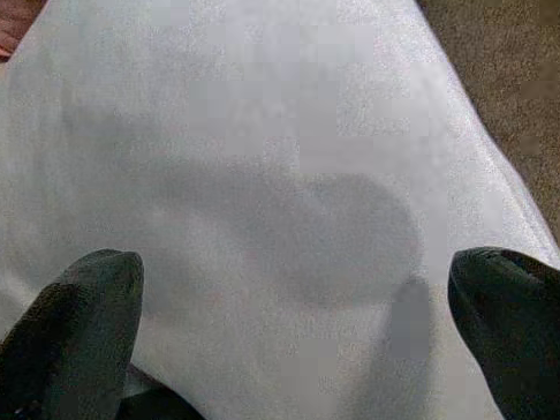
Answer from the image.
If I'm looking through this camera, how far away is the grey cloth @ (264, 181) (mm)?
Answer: 139 millimeters
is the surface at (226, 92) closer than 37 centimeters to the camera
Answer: Yes
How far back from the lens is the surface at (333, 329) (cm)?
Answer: 13.7 centimeters
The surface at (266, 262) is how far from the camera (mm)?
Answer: 144 millimeters
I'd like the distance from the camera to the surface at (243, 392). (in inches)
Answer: 6.7 inches
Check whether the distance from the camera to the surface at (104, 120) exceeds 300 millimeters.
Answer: No
